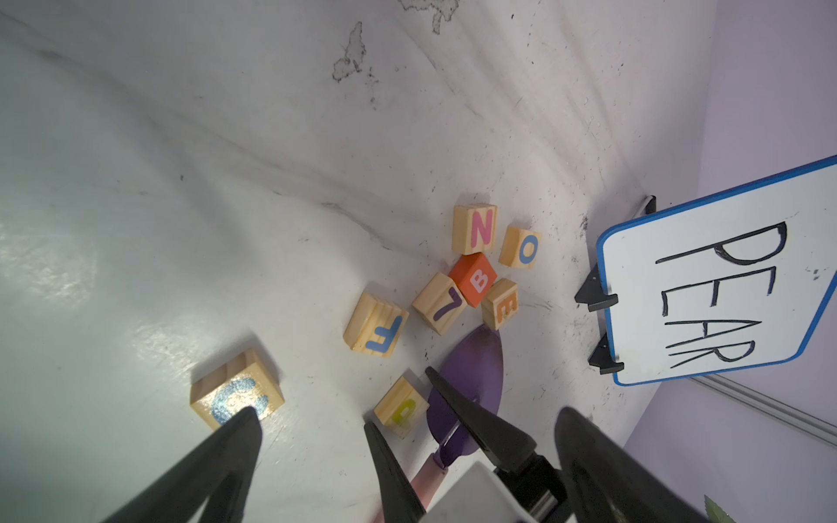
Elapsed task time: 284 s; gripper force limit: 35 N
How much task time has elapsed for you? The elapsed task time is 284 s.
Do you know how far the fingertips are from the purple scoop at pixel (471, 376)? About 15.2 cm.
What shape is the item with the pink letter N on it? A cube
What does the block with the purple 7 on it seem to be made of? Wood
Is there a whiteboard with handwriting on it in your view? Yes, there is a whiteboard with handwriting on it.
